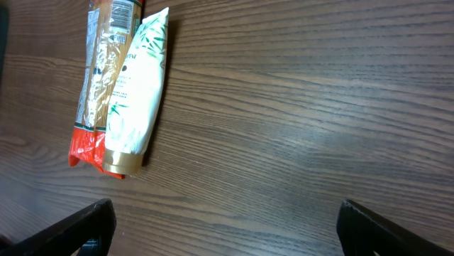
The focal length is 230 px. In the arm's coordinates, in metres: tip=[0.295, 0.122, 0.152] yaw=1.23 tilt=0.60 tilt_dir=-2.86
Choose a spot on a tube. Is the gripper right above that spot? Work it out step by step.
Tube: at (137, 89)
Spot straight below the gripper: (282, 167)
Error right in the image ≈ -0.171 m
Error up in the image ≈ 0.090 m
Image right, in the arm's axes = (cos(yaw), sin(yaw)) = (cos(1.23), sin(1.23)) = (0.334, 0.942)
Image up, in the arm's axes = (-sin(yaw), cos(yaw)) = (-0.942, 0.334)
Move = error right × image right + error up × image up = -0.171 × (0.334, 0.942) + 0.090 × (-0.942, 0.334) = (-0.142, -0.131) m
Goal = tip + move = (0.295, 0.122) + (-0.142, -0.131) = (0.153, -0.009) m
Distance to move = √((-0.142)² + (-0.131)²) = 0.193 m
Lined up (within 0.02 m)? 0.193 ≥ 0.02, so no
